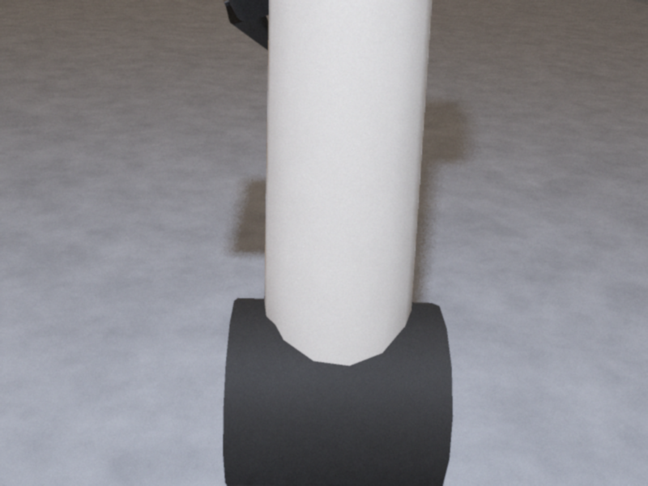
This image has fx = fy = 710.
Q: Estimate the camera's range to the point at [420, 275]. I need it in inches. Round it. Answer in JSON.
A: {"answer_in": 32}
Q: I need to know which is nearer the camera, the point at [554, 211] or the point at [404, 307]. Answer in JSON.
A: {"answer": "point at [404, 307]"}
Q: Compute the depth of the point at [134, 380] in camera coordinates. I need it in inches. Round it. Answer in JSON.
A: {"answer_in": 24}
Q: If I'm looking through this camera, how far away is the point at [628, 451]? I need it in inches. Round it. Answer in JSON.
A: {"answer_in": 22}
